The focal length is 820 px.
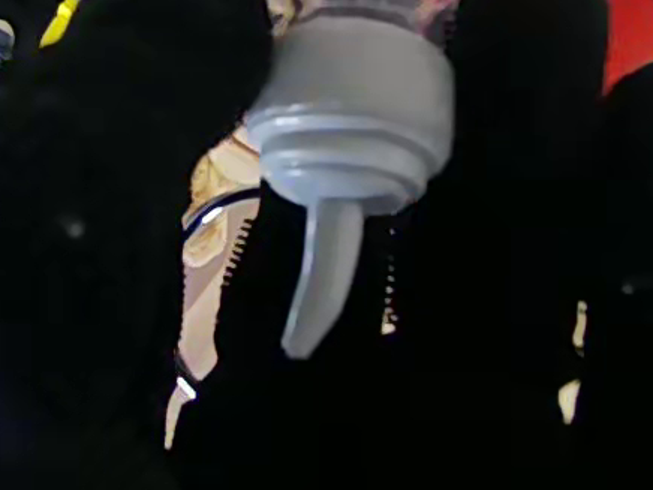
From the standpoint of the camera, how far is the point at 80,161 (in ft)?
0.237

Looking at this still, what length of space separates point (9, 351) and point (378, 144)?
0.053m

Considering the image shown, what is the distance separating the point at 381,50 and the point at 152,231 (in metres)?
0.040

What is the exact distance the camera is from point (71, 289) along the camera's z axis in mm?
69

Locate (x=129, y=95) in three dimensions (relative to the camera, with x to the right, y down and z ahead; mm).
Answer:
(-20, -15, 79)

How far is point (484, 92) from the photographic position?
107mm

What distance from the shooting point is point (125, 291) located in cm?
7.3

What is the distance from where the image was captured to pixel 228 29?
3.55 inches

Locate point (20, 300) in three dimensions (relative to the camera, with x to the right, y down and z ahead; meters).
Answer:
(-0.025, 0.005, 0.065)

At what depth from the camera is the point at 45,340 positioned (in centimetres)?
6.6

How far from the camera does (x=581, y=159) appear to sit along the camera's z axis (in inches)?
4.32

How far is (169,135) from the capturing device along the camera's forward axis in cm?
8.3

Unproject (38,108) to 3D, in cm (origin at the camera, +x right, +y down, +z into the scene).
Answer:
(-2.7, -1.2, 7.2)

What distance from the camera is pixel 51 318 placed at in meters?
0.067

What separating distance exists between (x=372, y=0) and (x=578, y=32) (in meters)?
0.026
